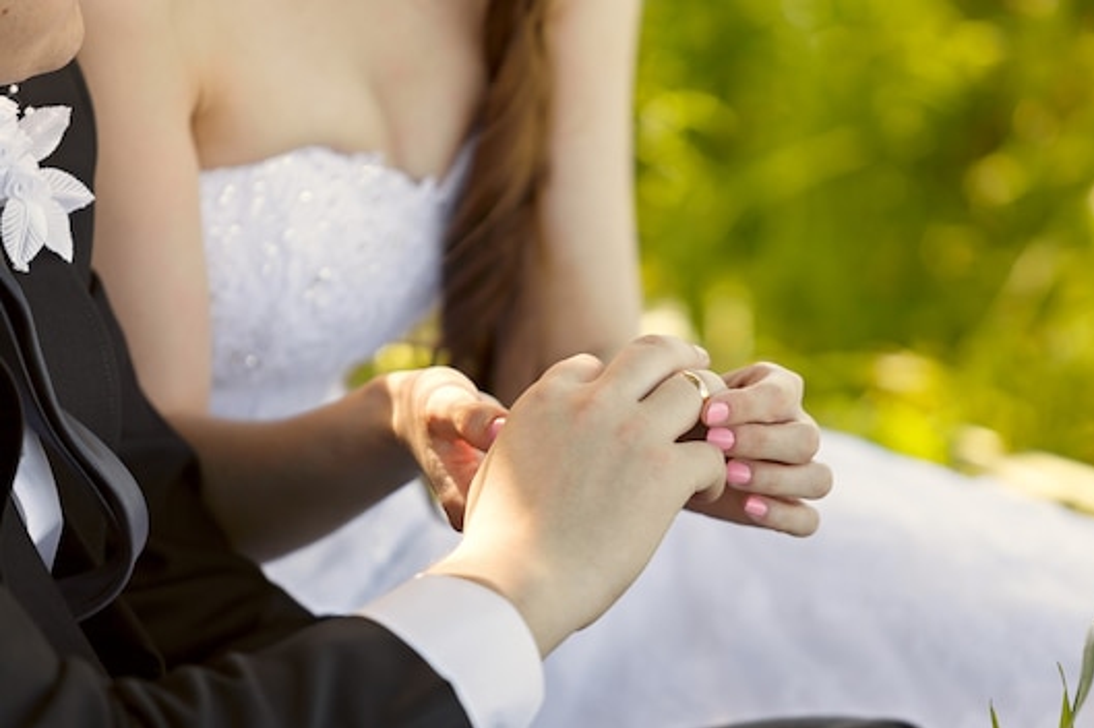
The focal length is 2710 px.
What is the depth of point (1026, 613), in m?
1.752
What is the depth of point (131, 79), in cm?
163.1
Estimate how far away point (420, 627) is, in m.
1.197
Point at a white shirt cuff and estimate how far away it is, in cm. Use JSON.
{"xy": [470, 650], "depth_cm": 119.5}
